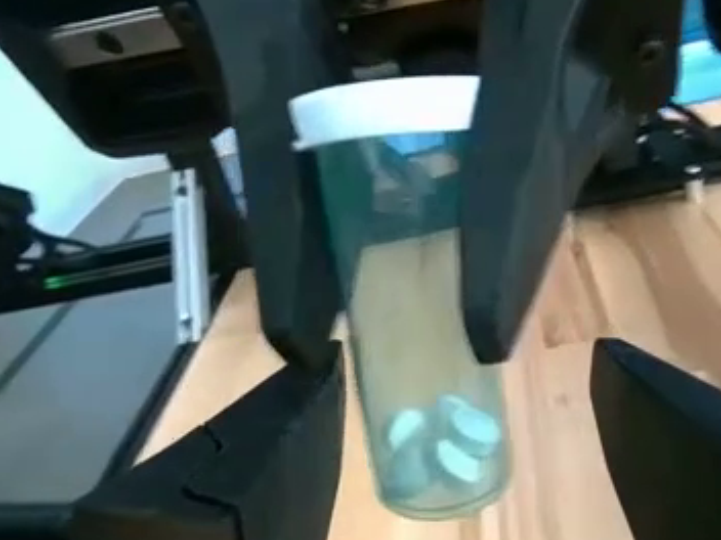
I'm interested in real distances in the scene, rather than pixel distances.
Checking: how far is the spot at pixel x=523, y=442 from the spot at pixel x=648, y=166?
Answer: 11.6 inches
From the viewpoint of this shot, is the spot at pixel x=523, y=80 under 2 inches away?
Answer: no
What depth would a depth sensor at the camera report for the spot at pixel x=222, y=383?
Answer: 19.7 inches
